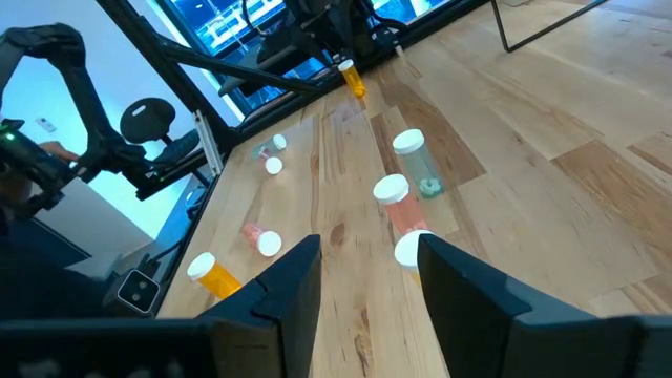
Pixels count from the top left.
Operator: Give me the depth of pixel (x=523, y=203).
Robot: Roughly 0.256 metres.
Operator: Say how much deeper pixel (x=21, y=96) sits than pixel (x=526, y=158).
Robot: Pixel (x=21, y=96) is farther by 1.594 metres.
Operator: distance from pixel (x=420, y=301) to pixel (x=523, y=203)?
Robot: roughly 0.108 metres
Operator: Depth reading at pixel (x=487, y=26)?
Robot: I'd say 0.537 metres.
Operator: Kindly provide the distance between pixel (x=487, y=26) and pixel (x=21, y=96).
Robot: I get 2.445 metres.
